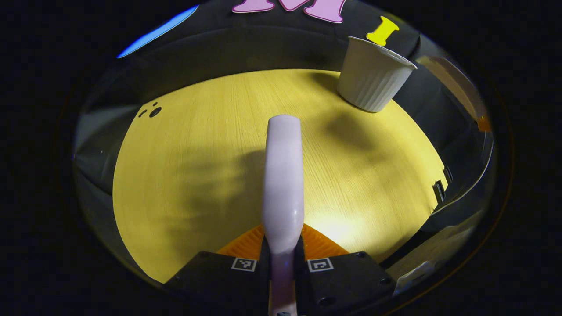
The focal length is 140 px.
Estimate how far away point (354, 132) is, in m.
0.251
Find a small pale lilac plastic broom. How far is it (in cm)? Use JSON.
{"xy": [283, 175], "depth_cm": 11.3}
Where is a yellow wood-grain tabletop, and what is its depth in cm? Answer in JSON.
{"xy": [198, 175], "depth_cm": 19.0}
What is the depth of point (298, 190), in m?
0.112
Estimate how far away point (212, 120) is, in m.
0.243
